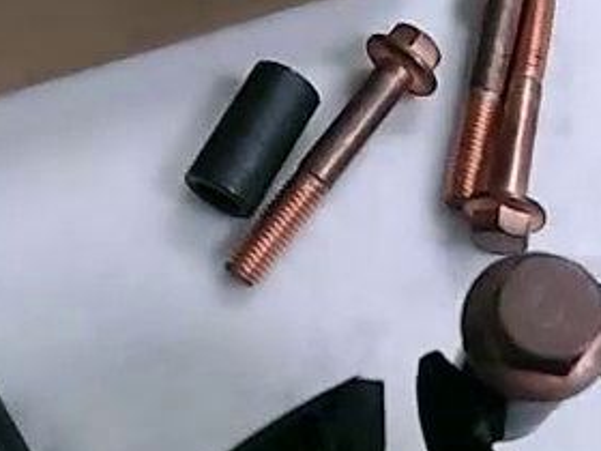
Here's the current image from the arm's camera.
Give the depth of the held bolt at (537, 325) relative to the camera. 11.9cm.
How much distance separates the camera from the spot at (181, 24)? 24.2cm.
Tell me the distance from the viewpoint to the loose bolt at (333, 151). 23.1cm.
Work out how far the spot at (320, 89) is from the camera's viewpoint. 24.9cm.
